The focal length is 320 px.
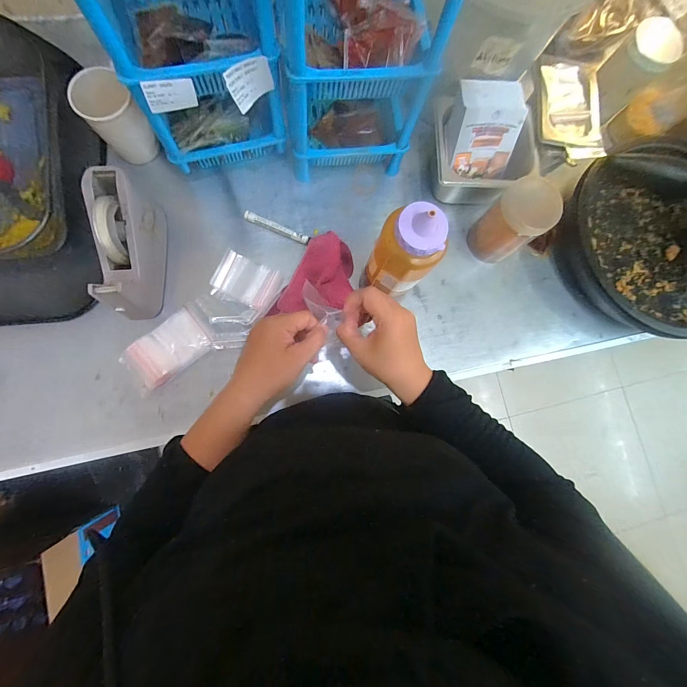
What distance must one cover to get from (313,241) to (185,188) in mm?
252

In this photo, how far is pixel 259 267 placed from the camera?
1.829ft

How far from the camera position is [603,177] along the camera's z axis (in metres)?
0.574

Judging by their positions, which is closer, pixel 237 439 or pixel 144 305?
pixel 237 439

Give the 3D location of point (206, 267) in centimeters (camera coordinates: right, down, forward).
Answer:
(-23.8, -13.2, 54.7)

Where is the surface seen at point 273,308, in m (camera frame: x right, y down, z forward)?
(-0.117, -0.059, 0.532)

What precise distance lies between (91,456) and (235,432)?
332 mm

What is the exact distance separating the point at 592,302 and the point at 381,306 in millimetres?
479

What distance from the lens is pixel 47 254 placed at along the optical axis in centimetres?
50.6

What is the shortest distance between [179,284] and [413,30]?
0.499 m

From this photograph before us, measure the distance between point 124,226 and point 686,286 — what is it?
960 millimetres

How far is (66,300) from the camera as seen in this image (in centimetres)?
53.0

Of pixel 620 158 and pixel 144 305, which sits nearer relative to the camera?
pixel 144 305

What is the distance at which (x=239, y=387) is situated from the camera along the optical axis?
0.333 metres

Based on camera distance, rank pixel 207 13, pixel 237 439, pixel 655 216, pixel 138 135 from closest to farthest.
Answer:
pixel 237 439 < pixel 207 13 < pixel 138 135 < pixel 655 216

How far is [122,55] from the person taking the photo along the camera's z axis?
13.77 inches

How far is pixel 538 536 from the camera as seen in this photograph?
28.4 centimetres

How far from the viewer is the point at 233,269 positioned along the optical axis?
1.799ft

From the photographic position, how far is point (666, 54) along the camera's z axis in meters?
0.546

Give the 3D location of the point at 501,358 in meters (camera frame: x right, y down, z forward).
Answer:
(0.290, 0.027, 0.579)

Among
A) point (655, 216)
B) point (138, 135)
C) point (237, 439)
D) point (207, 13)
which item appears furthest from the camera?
point (655, 216)

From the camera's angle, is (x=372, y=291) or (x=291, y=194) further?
(x=291, y=194)

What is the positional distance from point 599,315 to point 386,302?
48.7 cm
